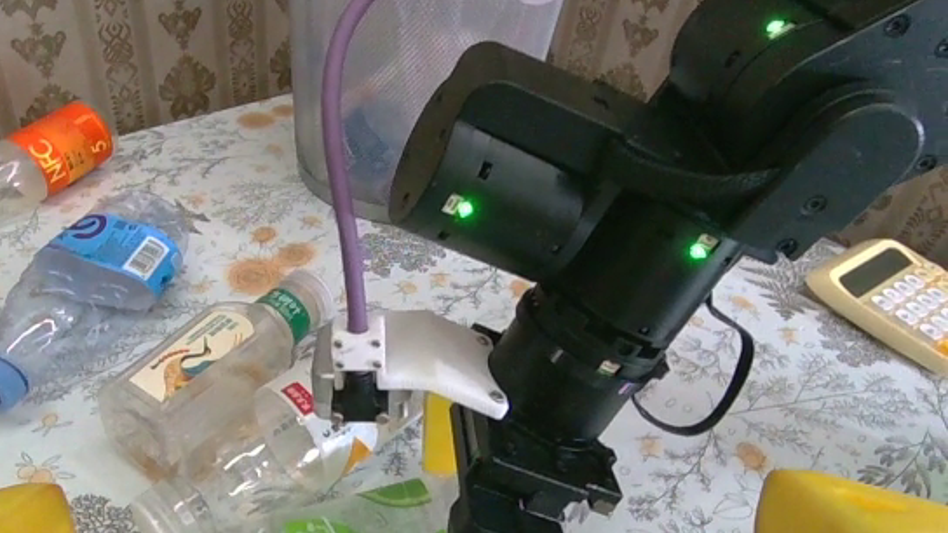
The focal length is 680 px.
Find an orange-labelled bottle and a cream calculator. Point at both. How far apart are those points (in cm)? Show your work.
Orange-labelled bottle: at (47, 155), depth ≈ 56.1 cm
Cream calculator: at (891, 291), depth ≈ 55.3 cm
Gap across the image ≈ 70.6 cm
Depth gap = 56.1 − 55.3 = 0.8 cm
Distance = √(gap across the image² + depth gap²) = √(70.6² + 0.8²) = 70.6 cm
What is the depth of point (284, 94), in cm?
82.9
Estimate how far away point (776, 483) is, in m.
0.090
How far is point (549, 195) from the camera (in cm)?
22.4
